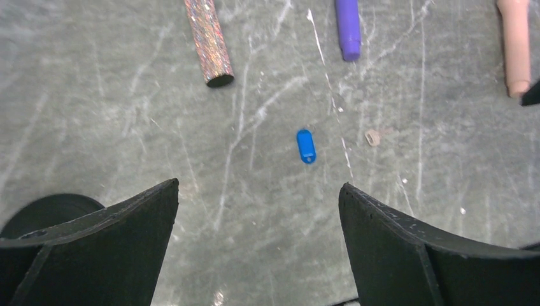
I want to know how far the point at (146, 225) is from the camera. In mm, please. It's roughly 111 mm from the lens.
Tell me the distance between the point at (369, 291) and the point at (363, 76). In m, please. ~0.392 m
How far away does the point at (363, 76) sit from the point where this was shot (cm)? The depth is 43.6 cm.
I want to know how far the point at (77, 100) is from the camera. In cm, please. Depth: 33.4 cm.
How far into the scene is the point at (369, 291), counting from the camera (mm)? It's about 104 mm away.
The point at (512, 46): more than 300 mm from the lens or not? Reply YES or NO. YES
